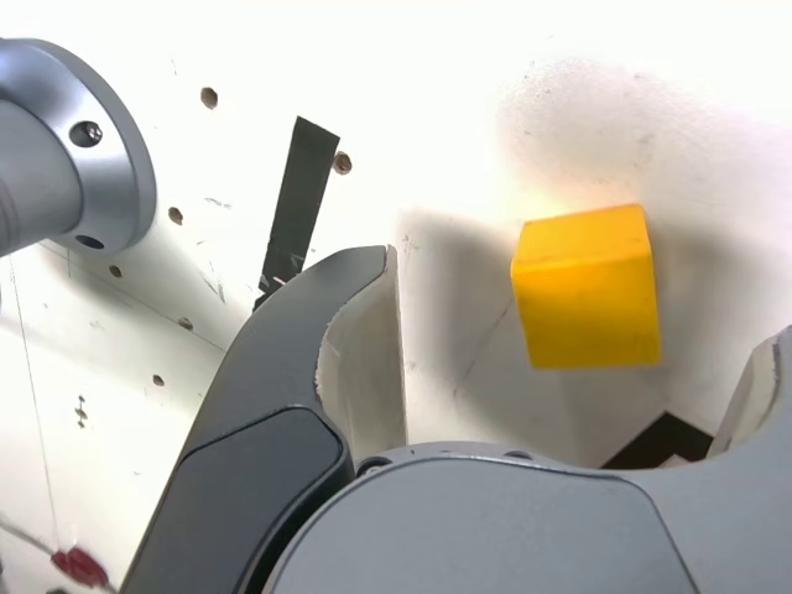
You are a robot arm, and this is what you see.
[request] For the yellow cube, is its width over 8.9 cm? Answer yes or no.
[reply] no
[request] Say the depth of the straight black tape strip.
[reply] 21.3 cm
